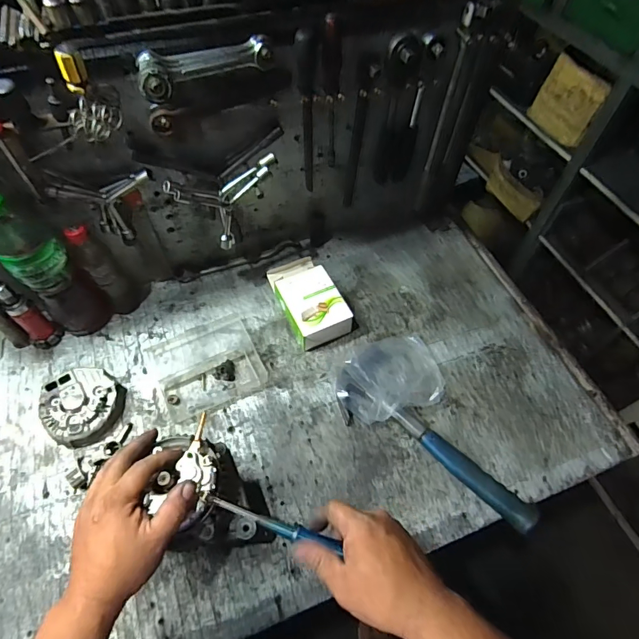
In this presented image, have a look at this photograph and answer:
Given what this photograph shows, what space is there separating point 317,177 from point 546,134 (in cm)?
105.0

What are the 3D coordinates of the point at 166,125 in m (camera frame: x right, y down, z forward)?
(-0.196, -0.249, 0.544)

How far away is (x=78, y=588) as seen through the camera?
0.389 m

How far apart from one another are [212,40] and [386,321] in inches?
19.17

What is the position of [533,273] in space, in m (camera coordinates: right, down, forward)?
(0.840, -0.181, 1.671)

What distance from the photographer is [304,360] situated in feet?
2.346

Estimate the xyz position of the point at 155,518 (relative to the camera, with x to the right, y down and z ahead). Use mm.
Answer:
(-162, 196, 419)

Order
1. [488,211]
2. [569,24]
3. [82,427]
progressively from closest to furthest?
[82,427]
[569,24]
[488,211]

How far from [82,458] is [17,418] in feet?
0.486

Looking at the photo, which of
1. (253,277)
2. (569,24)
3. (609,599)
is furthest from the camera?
(609,599)

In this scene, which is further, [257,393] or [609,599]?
[609,599]

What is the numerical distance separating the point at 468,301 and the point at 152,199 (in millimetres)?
567

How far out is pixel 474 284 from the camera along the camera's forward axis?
804 millimetres

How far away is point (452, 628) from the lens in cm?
34.9

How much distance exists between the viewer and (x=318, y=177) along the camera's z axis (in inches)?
29.31

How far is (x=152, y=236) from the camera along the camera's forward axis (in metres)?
0.709

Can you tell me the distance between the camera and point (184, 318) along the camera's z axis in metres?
0.754

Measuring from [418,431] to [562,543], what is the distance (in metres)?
1.213

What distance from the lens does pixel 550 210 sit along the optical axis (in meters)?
1.436

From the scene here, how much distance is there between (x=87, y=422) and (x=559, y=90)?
1515 millimetres

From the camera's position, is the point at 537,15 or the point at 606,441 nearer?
the point at 606,441

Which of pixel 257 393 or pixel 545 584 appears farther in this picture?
pixel 545 584

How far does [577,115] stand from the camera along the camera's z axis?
4.184 ft
